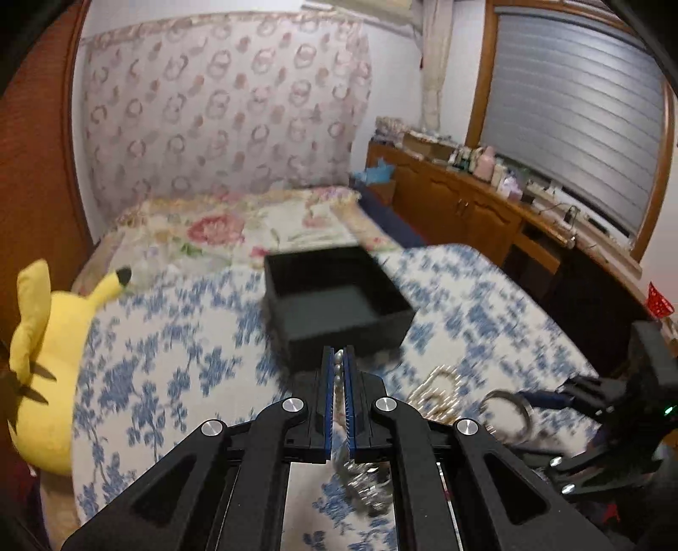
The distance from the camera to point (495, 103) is 130 cm.
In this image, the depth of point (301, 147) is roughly 186 cm.
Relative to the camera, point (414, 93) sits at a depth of 178 cm.
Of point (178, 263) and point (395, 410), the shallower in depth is point (395, 410).
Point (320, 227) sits 108 cm from the camera.
